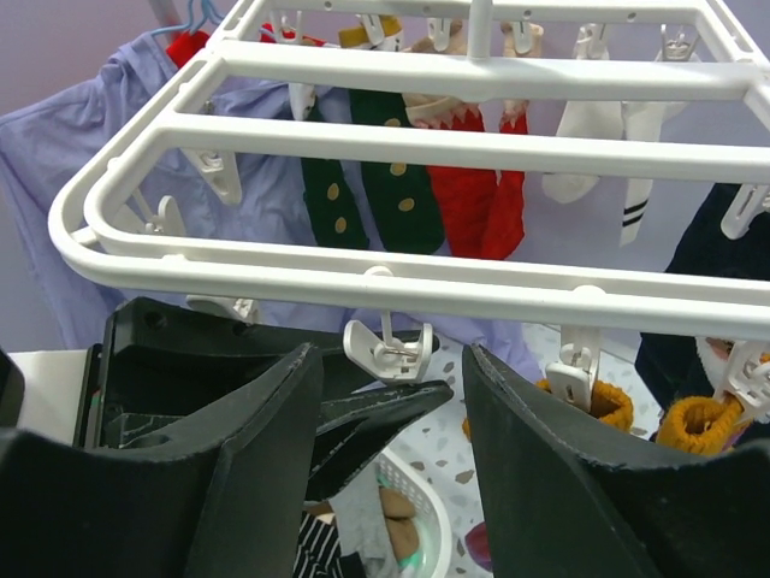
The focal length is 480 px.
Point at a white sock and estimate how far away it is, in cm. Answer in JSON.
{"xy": [586, 119], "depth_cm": 44.7}
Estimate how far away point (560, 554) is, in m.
0.07
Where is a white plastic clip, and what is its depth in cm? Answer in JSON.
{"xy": [391, 360], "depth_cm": 19.3}
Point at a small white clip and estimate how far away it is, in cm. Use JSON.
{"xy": [439, 27], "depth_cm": 37.4}
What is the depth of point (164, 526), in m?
0.05
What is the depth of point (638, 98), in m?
0.27
